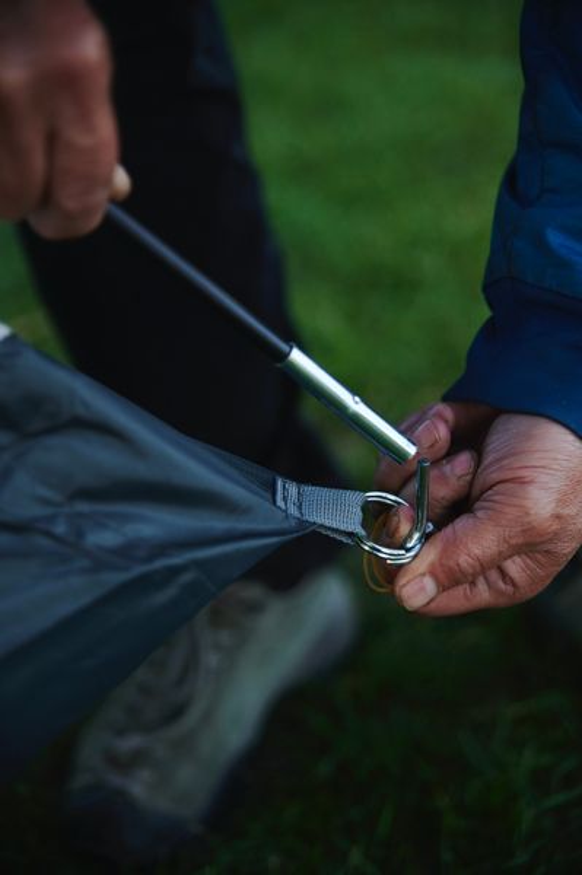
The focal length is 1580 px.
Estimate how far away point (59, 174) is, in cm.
68.2
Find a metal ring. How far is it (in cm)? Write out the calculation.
Pixel: (390, 551)
Edge pixels: (374, 492), (401, 563)
Span in pixels = sqrt((401 - 374)^2 + (563 - 492)^2) = 76 px
Physical span ≈ 3.7 cm
Depth = focal length * physical span / span in pixels = 1580 * 3.7 / 76 = 76.9 cm
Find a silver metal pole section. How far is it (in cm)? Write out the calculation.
Pixel: (347, 406)
Edge pixels: (288, 356), (412, 457)
Span in pixels = sqrt((412 - 288)^2 + (457 - 356)^2) = 160 px
Physical span ≈ 7.7 cm
Depth = focal length * physical span / span in pixels = 1580 * 7.7 / 160 = 76.0 cm
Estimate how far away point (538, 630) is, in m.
1.100
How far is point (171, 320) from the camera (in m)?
1.049
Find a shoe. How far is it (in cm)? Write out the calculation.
Pixel: (197, 715)
Edge pixels: (78, 846), (331, 572)
Span in pixels = sqrt((331 - 78)^2 + (846 - 572)^2) = 373 px
Physical span ≈ 24.4 cm
Depth = focal length * physical span / span in pixels = 1580 * 24.4 / 373 = 103.4 cm
